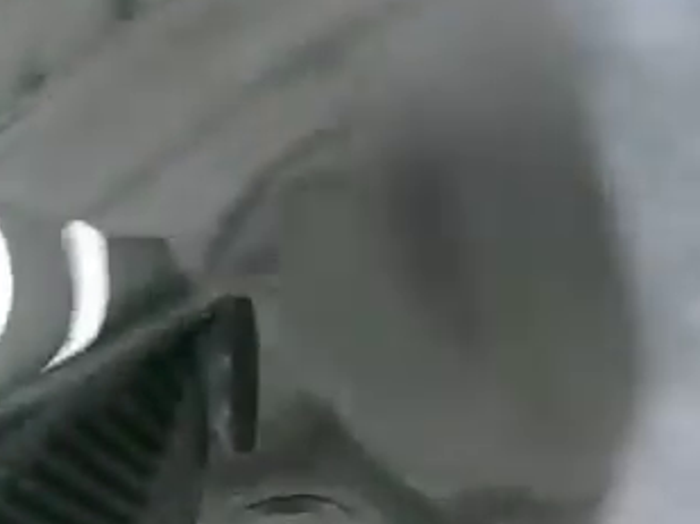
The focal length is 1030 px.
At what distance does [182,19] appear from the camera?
5.81 inches

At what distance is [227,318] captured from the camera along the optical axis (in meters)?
0.129

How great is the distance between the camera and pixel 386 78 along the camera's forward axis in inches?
6.14

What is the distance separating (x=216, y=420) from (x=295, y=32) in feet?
0.196

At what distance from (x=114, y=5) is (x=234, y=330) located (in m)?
0.054

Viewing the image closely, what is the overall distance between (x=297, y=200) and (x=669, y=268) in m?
0.072

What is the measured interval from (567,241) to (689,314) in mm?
31

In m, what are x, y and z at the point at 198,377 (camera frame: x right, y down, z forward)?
(-0.017, 0.013, 0.119)

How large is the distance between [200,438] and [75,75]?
6.0 centimetres

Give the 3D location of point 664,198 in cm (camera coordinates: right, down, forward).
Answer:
(5.5, -1.1, 18.2)

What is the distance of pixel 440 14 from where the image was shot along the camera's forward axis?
158 mm

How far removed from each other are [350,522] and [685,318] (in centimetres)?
7.1

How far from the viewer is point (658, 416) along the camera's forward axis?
20.1cm

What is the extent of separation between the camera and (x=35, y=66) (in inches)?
5.82

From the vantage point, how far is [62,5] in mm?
146

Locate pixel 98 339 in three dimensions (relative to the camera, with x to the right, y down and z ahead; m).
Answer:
(-0.040, 0.012, 0.164)

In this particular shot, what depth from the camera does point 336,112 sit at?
0.156 meters

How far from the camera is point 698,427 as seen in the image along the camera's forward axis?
203mm
